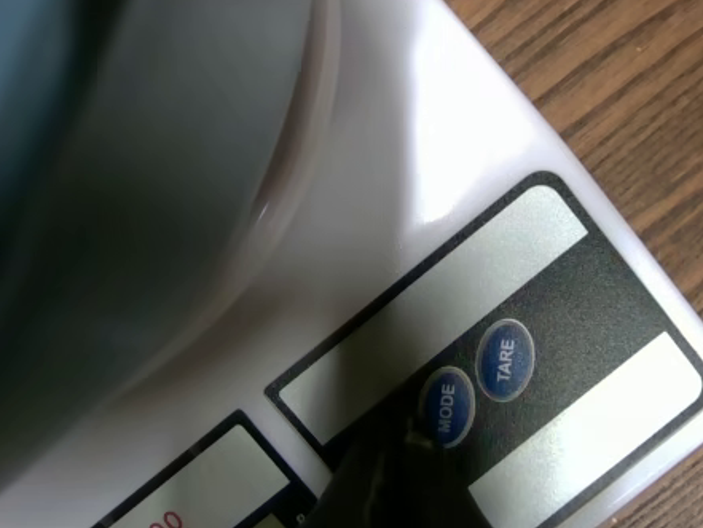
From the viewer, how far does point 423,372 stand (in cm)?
9.8

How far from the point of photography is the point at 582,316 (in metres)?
0.094

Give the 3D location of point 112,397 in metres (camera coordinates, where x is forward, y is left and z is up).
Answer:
(0.103, 0.045, -0.025)

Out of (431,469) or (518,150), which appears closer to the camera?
(431,469)

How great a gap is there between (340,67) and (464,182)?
0.032 m

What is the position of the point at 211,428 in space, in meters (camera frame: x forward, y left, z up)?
(0.102, 0.026, -0.031)

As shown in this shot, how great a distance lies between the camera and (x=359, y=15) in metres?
0.098

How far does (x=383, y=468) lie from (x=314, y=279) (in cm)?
3.6

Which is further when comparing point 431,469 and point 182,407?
point 182,407

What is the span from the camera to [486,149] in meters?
0.095

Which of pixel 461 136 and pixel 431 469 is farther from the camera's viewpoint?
pixel 461 136

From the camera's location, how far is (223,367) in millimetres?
102

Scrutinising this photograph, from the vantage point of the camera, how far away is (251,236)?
101mm

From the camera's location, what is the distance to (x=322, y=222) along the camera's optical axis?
3.89 inches

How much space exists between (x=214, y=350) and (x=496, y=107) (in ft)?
0.231

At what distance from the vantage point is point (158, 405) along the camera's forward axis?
0.339 ft

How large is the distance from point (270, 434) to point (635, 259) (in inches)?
3.03

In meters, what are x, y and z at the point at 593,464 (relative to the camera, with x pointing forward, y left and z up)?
(0.096, -0.047, -0.039)

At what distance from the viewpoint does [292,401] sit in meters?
0.101

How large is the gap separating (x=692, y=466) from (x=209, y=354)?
0.105 m
